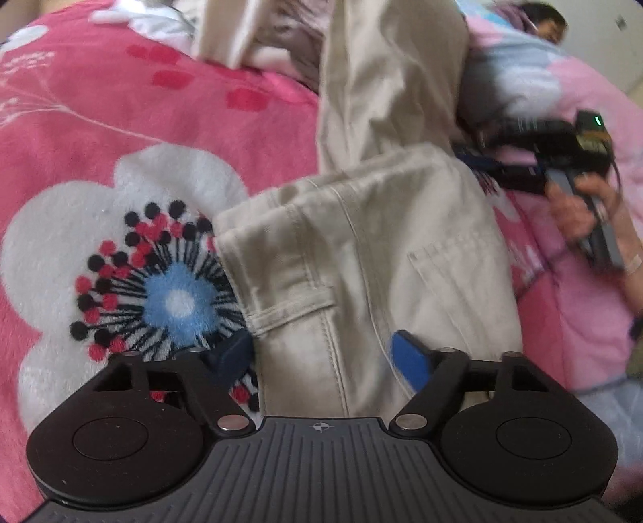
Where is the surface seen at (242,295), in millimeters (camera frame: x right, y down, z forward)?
(-41, 16, 148)

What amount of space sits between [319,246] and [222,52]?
29.1cm

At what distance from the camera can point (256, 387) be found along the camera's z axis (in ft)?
0.458

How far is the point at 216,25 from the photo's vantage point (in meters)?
0.253

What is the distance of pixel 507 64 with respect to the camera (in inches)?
14.42

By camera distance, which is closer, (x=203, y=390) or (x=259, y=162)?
(x=203, y=390)

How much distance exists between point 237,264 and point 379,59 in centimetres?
20.9

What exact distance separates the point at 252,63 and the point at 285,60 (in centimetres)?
4.2

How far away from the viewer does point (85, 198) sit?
0.458 feet

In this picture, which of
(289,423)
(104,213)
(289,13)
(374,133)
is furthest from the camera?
(289,13)

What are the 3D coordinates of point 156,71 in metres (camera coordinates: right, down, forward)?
(-0.177, -0.204, 0.236)

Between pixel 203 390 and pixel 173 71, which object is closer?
pixel 203 390

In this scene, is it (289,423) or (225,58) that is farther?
(225,58)

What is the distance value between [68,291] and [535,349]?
414 millimetres

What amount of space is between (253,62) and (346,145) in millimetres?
190

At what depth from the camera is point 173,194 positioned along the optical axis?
17.2 centimetres

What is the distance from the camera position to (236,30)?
0.864 feet

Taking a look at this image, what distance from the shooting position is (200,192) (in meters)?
0.187

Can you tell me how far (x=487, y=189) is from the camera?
41.0cm

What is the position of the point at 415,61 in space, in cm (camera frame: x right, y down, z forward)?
(8.4, -18.4, 22.2)

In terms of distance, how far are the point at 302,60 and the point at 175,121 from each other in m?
0.186

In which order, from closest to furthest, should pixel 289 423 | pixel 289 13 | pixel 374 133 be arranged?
pixel 289 423 < pixel 374 133 < pixel 289 13

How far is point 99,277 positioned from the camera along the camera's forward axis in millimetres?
128
